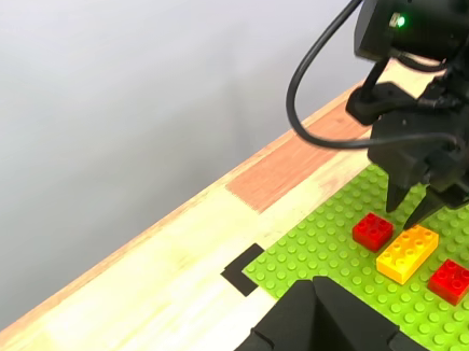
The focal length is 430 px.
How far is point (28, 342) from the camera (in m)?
0.452
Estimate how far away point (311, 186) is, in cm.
54.9
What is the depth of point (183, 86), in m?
1.092
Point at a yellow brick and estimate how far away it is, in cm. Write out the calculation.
Location: (410, 250)
Endpoints: (395, 240), (421, 264)
Size in the image = sqrt((421 - 395)**2 + (264 - 240)**2) = 35 px
Actual size ~ 3.5 cm
Distance from the camera = focal length * actual size / size in the image = 430 * 3.5 / 35 = 43.0 cm
